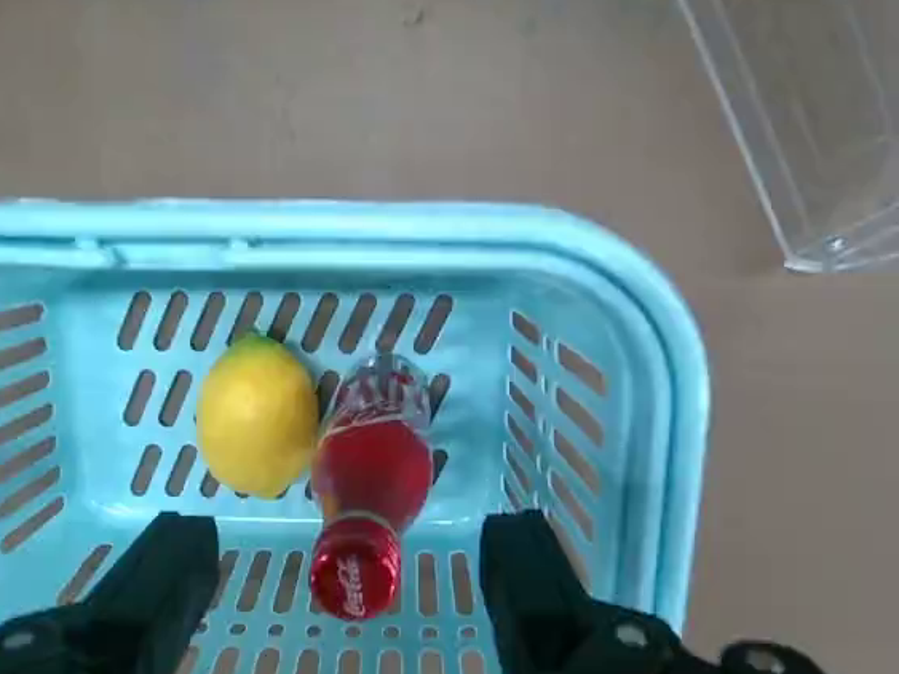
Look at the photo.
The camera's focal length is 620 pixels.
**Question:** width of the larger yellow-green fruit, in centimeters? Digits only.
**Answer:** 6.2

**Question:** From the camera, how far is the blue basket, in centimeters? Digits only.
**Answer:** 34.9

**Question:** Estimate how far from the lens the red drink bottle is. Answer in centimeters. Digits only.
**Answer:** 23.4

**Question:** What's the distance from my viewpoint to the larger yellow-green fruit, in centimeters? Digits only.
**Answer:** 31.3

